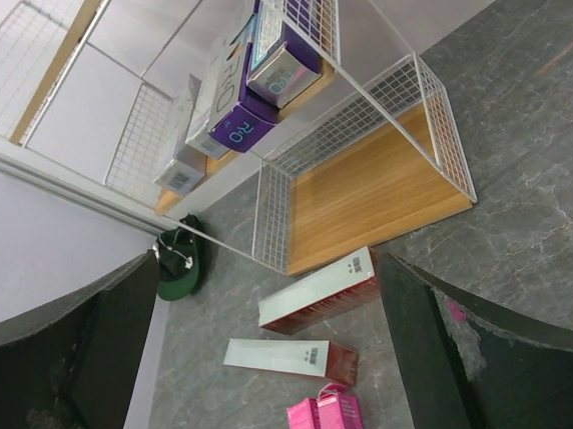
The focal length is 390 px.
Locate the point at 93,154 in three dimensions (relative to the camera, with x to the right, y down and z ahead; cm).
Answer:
(-41.4, -12.9, 82.0)

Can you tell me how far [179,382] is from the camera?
29.19 inches

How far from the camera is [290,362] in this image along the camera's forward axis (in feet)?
1.545

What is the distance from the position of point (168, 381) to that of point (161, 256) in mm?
290

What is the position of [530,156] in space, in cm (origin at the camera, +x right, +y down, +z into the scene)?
(26.0, -6.2, 42.3)

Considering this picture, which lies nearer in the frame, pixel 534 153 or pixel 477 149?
pixel 534 153

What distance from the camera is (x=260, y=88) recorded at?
308 millimetres

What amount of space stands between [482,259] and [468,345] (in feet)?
1.219

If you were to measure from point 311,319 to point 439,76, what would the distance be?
1.288ft

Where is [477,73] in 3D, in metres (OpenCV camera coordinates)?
(0.252, -0.187, 0.521)

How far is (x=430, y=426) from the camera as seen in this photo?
105mm

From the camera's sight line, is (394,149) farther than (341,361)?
Yes

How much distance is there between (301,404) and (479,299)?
0.425 m

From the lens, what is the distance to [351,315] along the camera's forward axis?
0.511 m

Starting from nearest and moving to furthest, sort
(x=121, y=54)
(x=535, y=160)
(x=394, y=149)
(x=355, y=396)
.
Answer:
(x=535, y=160) < (x=355, y=396) < (x=394, y=149) < (x=121, y=54)

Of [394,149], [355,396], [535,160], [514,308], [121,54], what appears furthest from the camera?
[121,54]

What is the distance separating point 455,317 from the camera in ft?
0.296

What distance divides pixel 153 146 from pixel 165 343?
0.498m

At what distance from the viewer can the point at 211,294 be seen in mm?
786

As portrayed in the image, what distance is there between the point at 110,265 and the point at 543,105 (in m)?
0.890

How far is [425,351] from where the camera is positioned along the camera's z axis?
0.353ft

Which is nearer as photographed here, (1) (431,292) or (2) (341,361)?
(1) (431,292)

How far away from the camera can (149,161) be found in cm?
51.1
